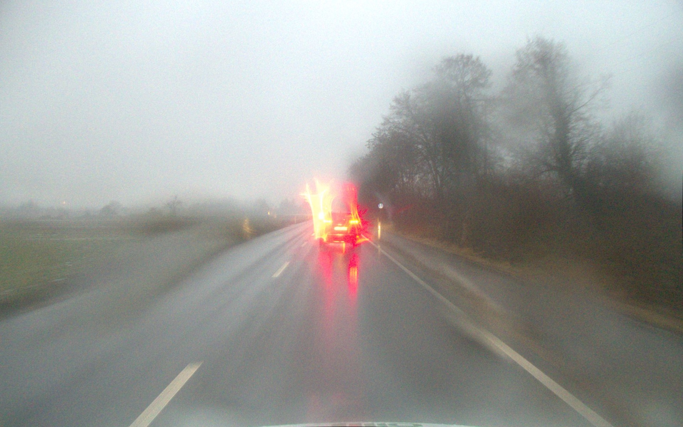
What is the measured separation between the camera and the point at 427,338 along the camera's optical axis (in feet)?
23.4

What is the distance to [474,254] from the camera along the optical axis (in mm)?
25604

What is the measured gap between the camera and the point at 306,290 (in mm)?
11263

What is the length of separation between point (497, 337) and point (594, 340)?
176 cm

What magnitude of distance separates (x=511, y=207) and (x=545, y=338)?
16.4 metres

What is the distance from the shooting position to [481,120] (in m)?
44.9

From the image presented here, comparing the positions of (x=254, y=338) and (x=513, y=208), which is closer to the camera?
(x=254, y=338)

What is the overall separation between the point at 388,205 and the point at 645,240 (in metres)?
62.8

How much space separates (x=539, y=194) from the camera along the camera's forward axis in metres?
20.8

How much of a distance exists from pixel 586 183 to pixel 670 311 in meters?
22.5

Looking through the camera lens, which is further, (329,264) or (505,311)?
(329,264)

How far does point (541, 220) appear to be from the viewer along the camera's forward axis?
23239mm

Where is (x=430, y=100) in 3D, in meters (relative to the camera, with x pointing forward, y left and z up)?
(47.76, -6.93, 8.64)

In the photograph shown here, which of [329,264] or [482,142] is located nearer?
[329,264]

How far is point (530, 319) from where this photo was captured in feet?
30.0

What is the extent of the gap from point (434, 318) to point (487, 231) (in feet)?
65.3

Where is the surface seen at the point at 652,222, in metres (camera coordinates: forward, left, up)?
(14.05, -7.49, -0.30)

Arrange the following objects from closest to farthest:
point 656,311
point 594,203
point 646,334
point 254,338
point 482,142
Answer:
point 254,338 < point 646,334 < point 656,311 < point 594,203 < point 482,142

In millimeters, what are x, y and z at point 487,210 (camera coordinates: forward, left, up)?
(27693, -6795, -40)

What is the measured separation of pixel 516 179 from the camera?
22690 millimetres

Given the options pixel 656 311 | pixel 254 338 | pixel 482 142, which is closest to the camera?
pixel 254 338

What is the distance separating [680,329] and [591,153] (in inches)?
938

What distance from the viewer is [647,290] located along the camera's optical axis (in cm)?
1231
